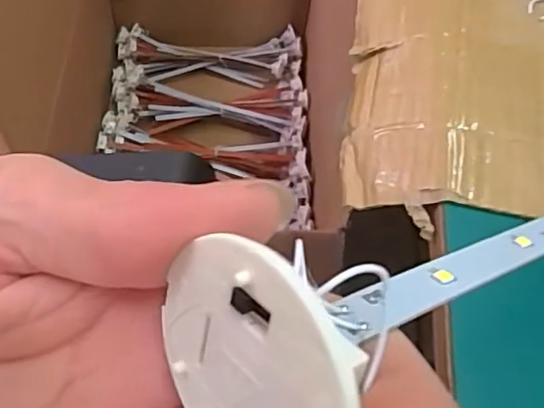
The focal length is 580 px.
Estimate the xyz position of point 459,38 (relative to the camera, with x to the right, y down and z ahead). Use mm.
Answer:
(95, -87, 319)

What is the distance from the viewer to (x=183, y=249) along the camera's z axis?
0.296 ft

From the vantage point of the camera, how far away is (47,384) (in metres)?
0.113

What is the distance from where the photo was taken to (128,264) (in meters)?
0.093

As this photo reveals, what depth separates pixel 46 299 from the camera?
10.5 cm

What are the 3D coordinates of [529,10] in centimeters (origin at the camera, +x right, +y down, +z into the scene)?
(13.4, -10.4, 33.2)

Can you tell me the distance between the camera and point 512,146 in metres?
0.293

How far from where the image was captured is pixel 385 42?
33.3cm

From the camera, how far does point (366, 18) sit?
344 mm

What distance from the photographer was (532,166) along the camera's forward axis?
0.952 ft

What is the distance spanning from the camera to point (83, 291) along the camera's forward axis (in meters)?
0.106

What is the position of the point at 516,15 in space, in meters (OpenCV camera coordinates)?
(0.126, -0.101, 0.329)
